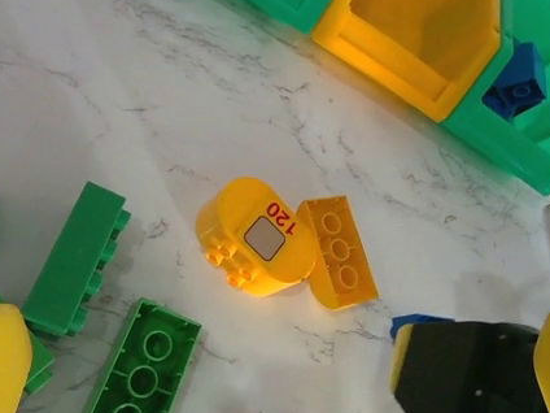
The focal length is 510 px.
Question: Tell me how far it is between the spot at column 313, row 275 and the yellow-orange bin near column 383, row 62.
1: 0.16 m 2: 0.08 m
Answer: 1: 0.16 m

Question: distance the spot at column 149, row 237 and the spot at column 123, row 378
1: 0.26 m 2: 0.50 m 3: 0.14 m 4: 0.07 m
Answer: 4: 0.07 m

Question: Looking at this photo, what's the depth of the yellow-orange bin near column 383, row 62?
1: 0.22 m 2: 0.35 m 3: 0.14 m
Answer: 2: 0.35 m

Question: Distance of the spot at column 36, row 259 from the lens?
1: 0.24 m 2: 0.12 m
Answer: 1: 0.24 m

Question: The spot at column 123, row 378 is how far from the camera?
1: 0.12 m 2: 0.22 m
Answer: 2: 0.22 m

